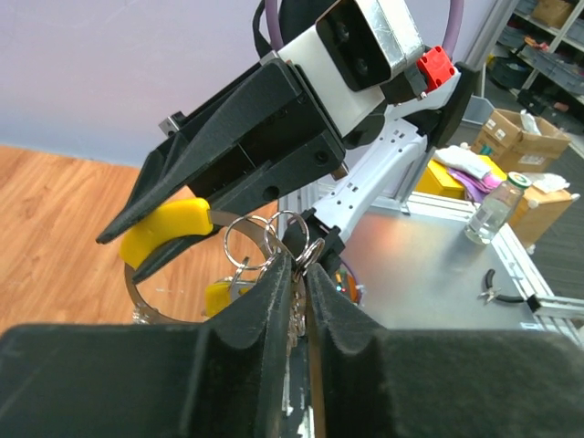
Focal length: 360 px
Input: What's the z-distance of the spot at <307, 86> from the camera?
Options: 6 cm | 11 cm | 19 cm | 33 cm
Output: 19 cm
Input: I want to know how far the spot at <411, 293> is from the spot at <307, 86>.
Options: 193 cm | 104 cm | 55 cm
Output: 55 cm
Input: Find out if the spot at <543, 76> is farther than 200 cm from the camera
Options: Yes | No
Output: Yes
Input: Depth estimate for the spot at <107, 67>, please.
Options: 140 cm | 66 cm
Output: 66 cm
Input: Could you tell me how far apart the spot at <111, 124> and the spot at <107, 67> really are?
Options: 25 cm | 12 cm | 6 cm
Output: 12 cm
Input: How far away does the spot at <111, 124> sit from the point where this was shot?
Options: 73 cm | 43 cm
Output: 73 cm
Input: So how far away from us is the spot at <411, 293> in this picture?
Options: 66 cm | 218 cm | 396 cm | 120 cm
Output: 66 cm
